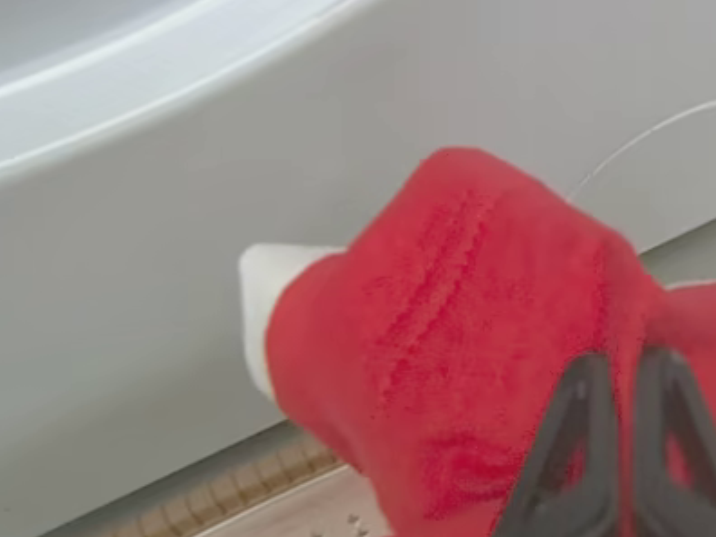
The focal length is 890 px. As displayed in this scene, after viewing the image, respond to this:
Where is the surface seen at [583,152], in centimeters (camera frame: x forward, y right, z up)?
(32.1, 7.9, 4.3)

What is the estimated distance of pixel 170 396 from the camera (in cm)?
36.6

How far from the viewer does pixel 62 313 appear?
0.977 ft

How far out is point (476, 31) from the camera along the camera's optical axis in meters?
0.25

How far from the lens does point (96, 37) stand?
0.24 m

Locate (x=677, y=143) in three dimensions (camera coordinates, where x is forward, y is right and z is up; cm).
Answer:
(33.8, 12.2, 5.1)

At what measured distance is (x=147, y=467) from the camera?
0.41 metres

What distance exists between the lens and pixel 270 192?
0.28 metres

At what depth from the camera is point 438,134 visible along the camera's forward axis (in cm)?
28.2

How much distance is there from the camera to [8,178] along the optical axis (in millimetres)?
243

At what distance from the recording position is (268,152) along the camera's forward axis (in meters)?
0.26

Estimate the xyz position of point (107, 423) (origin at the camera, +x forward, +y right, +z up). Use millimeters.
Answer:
(365, -88, -58)
